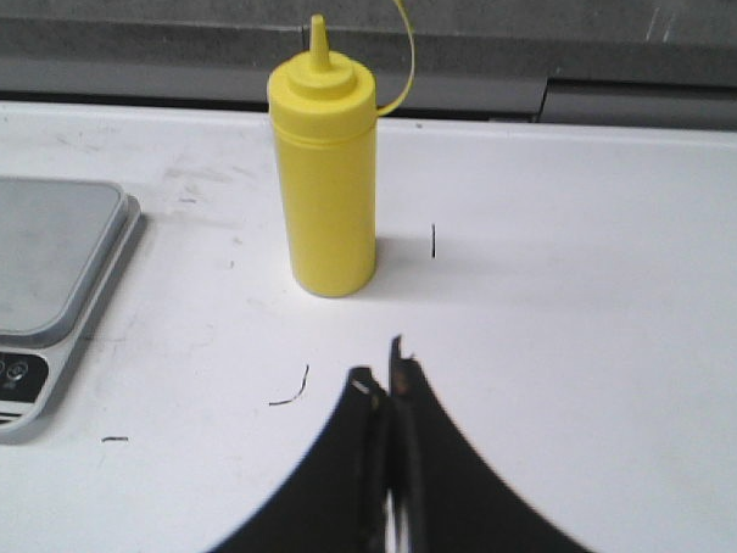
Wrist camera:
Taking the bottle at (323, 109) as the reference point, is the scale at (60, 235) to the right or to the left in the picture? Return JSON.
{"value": "left"}
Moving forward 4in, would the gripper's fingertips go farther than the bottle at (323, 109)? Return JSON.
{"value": false}
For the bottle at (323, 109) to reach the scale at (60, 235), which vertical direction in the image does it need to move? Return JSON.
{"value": "down"}
